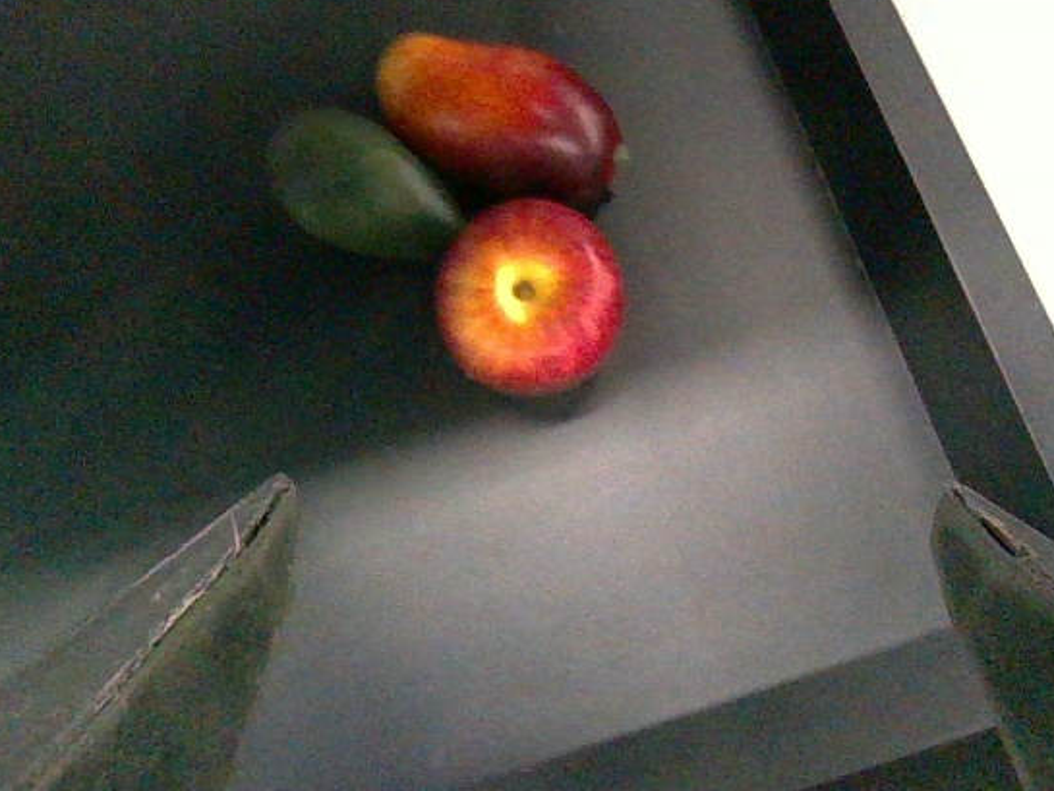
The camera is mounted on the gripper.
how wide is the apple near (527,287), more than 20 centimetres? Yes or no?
No
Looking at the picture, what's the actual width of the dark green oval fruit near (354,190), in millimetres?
53 millimetres
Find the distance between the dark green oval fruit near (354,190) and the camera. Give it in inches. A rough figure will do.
13 inches
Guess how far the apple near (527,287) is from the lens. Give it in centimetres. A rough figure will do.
29 centimetres
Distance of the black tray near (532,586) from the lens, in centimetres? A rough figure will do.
33 centimetres
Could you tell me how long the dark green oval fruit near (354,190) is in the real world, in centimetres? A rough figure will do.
8 centimetres
